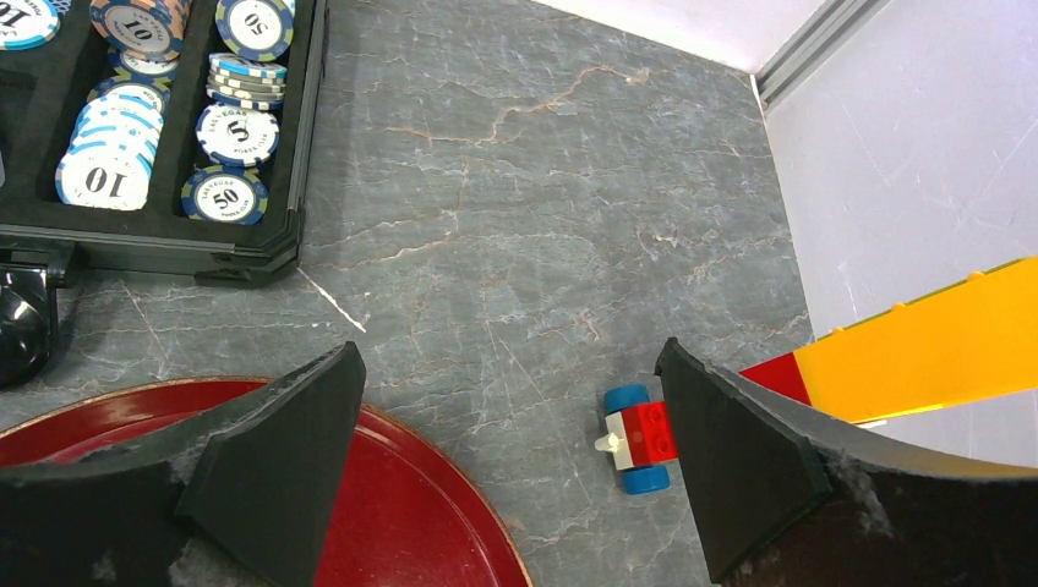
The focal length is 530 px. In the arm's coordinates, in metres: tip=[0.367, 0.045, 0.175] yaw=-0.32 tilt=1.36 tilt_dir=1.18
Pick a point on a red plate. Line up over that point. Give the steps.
Red plate: at (416, 531)
Spot straight below the gripper: (425, 443)
Offset right in the picture ≈ 0.003 m
Offset up in the picture ≈ -0.040 m
Picture right, in the arm's axes = (cos(yaw), sin(yaw)) = (cos(-0.32), sin(-0.32)) = (0.949, -0.315)
Picture up, in the arm's axes = (-sin(yaw), cos(yaw)) = (0.315, 0.949)
Move = offset right · picture right + offset up · picture up = 0.003 · (0.949, -0.315) + (-0.040) · (0.315, 0.949) = (-0.010, -0.039) m
Target = tip + move = (0.367, 0.045) + (-0.010, -0.039) = (0.357, 0.006) m
Distance to move = √((-0.010)² + (-0.039)²) = 0.040 m
Lined up to begin with (within 0.02 m)? 0.040 ≥ 0.02, so no
